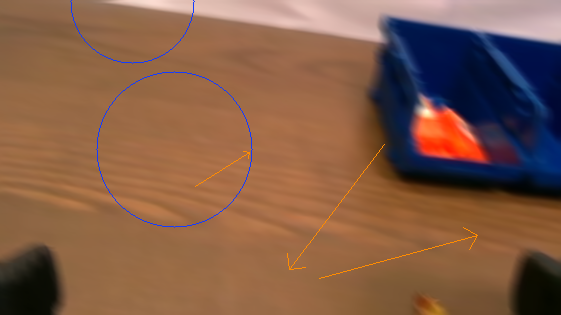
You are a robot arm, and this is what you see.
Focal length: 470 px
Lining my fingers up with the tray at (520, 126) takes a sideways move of 17.4 cm right.
